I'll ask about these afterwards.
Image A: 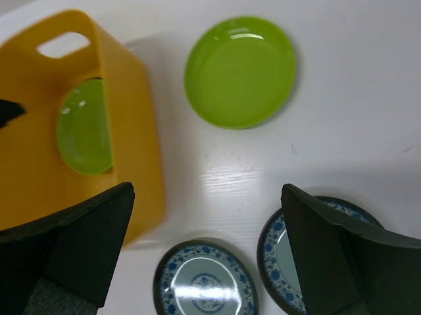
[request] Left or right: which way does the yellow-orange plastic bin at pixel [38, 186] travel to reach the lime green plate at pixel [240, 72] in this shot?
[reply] Right.
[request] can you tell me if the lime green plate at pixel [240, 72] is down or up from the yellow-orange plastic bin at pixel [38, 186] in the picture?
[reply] Up.
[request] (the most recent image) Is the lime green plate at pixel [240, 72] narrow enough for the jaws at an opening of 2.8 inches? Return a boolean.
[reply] False
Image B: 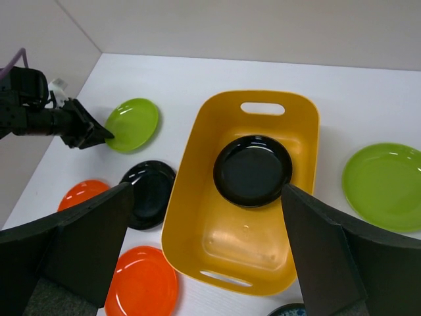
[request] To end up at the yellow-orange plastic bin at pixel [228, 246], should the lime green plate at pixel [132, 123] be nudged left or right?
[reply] Right.
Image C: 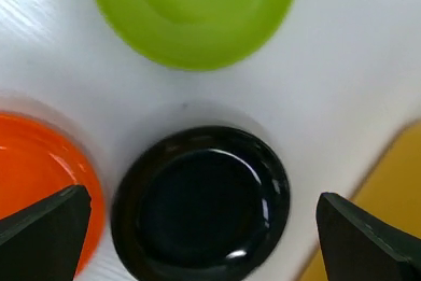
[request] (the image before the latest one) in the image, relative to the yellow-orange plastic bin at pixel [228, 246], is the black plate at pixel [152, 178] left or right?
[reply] Left.
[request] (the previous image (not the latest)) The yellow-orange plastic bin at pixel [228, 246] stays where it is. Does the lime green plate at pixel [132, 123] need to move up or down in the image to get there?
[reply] Down.
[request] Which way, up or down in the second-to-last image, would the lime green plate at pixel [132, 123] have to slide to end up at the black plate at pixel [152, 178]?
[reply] Down.
